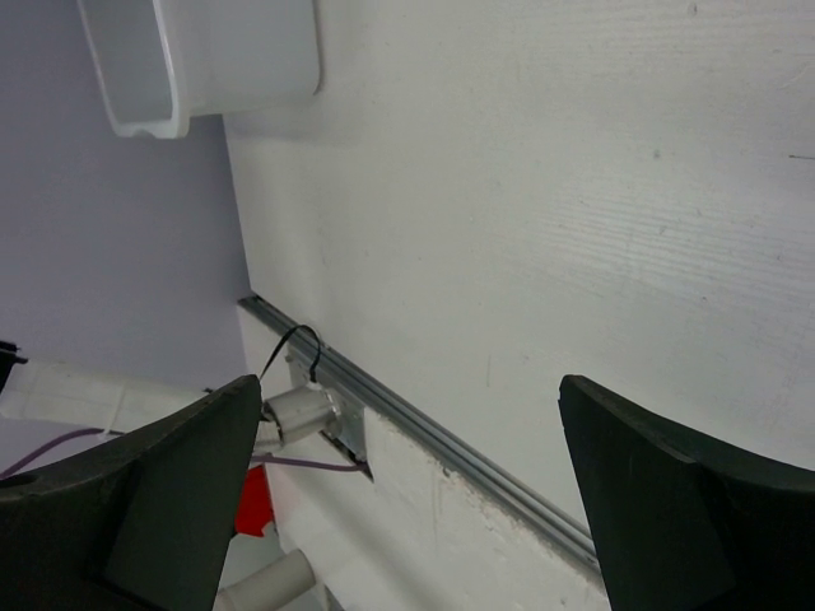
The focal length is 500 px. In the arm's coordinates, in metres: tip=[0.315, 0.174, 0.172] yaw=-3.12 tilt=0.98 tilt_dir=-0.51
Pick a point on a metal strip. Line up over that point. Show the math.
Metal strip: at (513, 495)
Going straight down, the gripper lands at: (694, 263)
Error right in the image ≈ -0.103 m
Error up in the image ≈ -0.232 m
Image right, in the arm's axes = (cos(yaw), sin(yaw)) = (cos(-3.12), sin(-3.12)) = (-1.000, -0.022)
Image up, in the arm's axes = (-sin(yaw), cos(yaw)) = (0.022, -1.000)
Move = error right × image right + error up × image up = -0.103 × (-1.000, -0.022) + (-0.232) × (0.022, -1.000) = (0.098, 0.234) m
Target = tip + move = (0.315, 0.174) + (0.098, 0.234) = (0.413, 0.408) m
Distance to move = √(0.098² + 0.234²) = 0.254 m
Lined up already (within 0.02 m)? 0.254 ≥ 0.02, so no
